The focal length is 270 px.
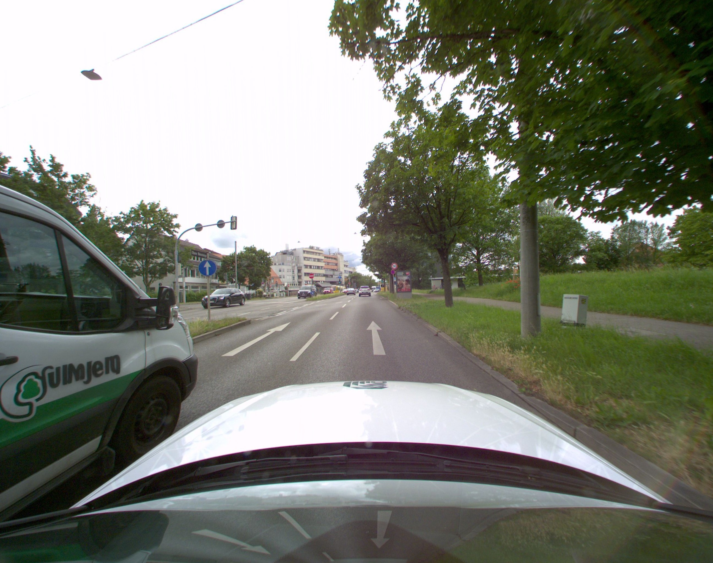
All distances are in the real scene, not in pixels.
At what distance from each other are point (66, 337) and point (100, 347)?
550mm

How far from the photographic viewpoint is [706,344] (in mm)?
4968

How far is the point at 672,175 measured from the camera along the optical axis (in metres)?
3.13

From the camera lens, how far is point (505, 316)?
330 inches

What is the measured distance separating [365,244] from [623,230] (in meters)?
46.0

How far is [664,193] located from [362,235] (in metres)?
12.8

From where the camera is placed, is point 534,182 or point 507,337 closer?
point 534,182

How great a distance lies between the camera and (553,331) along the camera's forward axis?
5841 mm

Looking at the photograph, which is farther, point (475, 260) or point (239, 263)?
point (239, 263)

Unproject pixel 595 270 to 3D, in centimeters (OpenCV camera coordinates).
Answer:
(1298, -50, 1481)

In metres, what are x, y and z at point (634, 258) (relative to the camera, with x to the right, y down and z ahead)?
(45.18, -3.56, 44.19)

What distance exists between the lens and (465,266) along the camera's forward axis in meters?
27.7

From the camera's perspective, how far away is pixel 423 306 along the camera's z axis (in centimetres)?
1305

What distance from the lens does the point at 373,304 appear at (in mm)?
19278

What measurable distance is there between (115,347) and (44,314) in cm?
64

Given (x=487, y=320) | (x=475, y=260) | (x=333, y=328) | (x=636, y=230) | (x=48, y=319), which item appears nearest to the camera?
(x=48, y=319)

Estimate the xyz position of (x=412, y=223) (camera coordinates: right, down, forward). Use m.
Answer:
(2.57, -2.80, 13.52)

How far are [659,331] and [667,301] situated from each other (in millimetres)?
5098

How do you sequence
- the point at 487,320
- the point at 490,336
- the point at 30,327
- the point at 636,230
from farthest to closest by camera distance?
1. the point at 636,230
2. the point at 487,320
3. the point at 490,336
4. the point at 30,327

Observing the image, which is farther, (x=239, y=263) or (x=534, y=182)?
(x=239, y=263)

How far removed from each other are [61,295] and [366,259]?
112 ft

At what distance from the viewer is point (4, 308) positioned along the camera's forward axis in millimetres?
1477

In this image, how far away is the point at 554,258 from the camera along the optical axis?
4282 centimetres
